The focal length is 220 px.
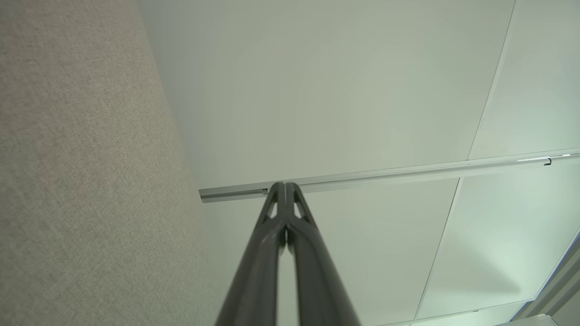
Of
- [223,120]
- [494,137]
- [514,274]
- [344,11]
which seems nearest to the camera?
[344,11]

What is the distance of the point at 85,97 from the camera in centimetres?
19.0

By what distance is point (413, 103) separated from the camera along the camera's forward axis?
27.25 inches

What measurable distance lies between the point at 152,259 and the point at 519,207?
1.381m

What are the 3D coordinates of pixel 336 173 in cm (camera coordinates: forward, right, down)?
(80.4, 16.9, 0.8)

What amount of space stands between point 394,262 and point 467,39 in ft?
3.093

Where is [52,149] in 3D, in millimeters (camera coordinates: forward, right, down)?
(153, -173, -16)

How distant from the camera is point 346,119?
27.79 inches

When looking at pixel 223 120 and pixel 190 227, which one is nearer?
pixel 190 227

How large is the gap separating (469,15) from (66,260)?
3.039 feet

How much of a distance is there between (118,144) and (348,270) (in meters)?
1.078

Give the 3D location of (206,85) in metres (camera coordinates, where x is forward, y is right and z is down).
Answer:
(0.624, -0.236, -0.244)

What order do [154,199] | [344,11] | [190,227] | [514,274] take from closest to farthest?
[154,199], [190,227], [344,11], [514,274]

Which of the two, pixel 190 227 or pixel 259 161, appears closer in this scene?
pixel 190 227

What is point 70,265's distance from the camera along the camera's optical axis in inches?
6.07

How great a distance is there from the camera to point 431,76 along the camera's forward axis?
0.657m

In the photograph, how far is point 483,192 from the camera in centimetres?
88.3

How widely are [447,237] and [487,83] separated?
667 millimetres

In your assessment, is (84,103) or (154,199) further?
(154,199)

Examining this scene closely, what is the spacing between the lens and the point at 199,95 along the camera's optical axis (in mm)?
634

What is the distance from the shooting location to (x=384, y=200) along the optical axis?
2.896ft

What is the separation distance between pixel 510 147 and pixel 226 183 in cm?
103.9

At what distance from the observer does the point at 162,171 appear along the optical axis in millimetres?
308
